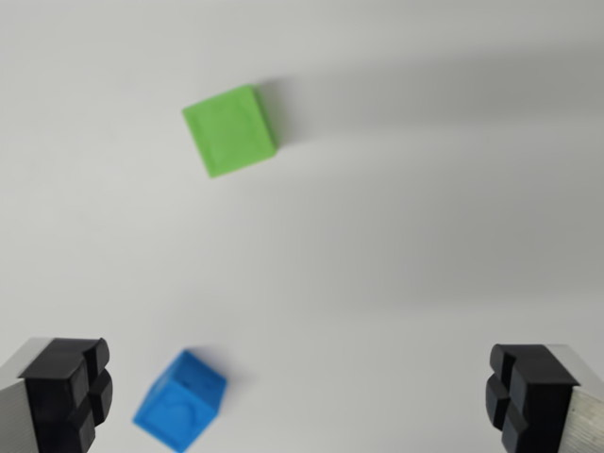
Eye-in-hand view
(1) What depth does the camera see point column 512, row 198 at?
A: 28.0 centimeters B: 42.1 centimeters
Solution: B
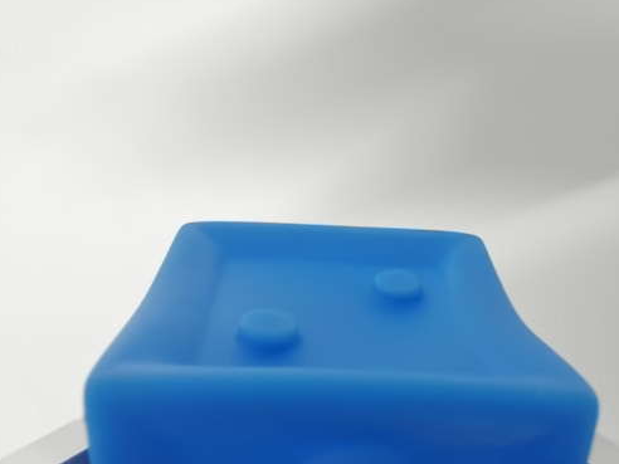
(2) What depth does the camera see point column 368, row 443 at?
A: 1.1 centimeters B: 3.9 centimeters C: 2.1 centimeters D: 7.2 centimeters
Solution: D
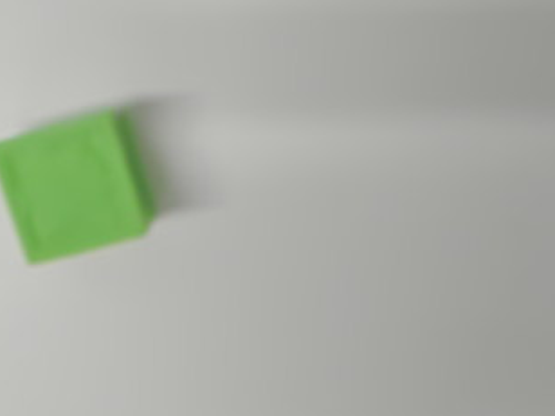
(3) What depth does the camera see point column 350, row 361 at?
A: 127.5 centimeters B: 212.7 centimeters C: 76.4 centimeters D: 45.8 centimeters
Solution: D
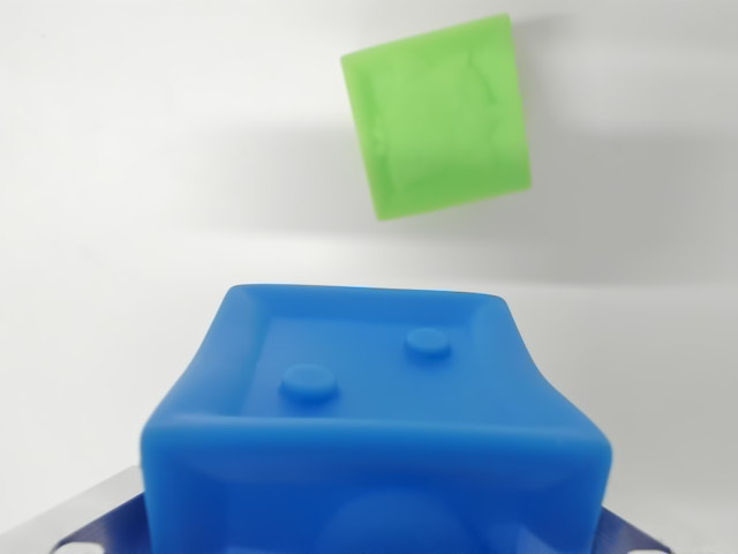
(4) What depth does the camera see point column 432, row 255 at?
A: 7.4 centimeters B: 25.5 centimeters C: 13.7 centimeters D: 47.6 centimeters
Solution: B
